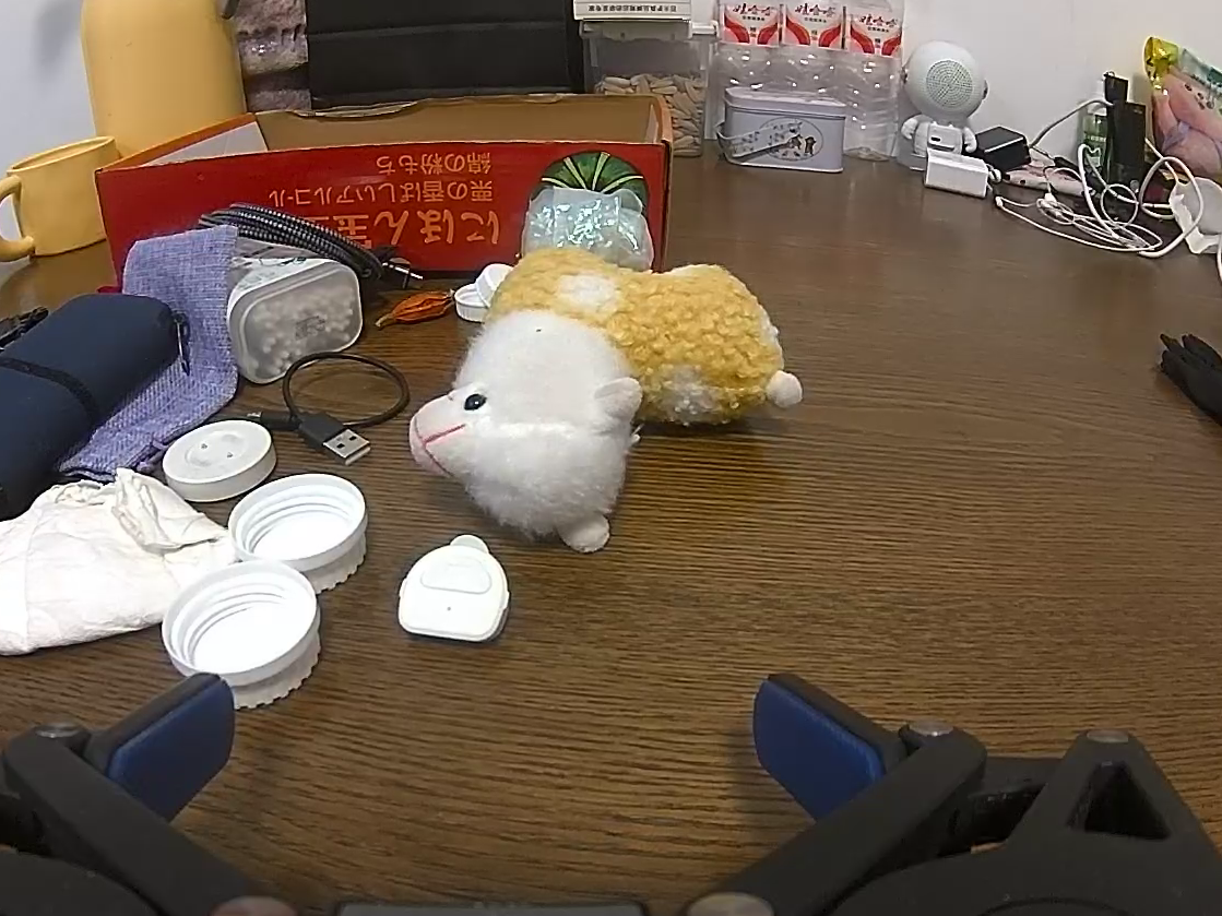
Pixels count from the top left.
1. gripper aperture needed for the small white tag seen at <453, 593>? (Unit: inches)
Close to 1.1 inches.
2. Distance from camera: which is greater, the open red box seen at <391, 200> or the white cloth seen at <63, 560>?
Looks like the open red box.
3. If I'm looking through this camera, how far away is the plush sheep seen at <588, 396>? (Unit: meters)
Roughly 0.226 meters from the viewpoint.
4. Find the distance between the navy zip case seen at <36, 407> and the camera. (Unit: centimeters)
Close to 27.8 centimeters.
